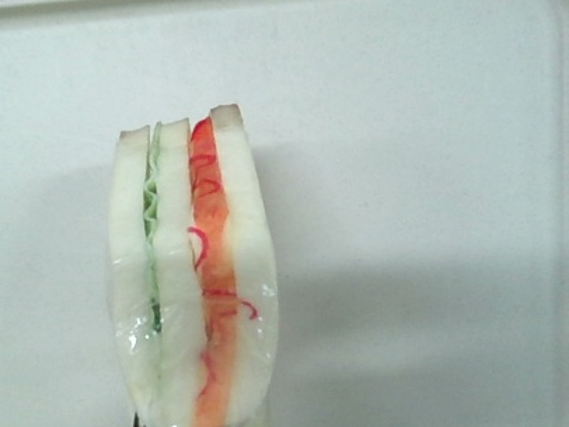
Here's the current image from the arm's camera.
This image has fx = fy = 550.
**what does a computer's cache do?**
It keeps recently or frequently used data in fast storage so it can be accessed more quickly.

**What depth would a depth sensor at the camera report for the sandwich at (194,289)? Roughly is fine.**
Around 130 millimeters.

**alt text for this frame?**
A plastic-wrapped sandwich with green and orange-red fillings against a pale, plain surface.

**What is the distance between the sandwich at (194,289) and the spot at pixel (440,0), measured point to point? Roughly is fine.**
Around 206 millimeters.

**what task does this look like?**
Probably picking or placing packaged food

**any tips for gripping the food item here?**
Use a light, even grip so the soft bread doesn't get crushed and the wrap doesn't tear.

**Estimate the camera's range to the spot at pixel (349,319). Roughly is fine.**
Around 275 millimeters.

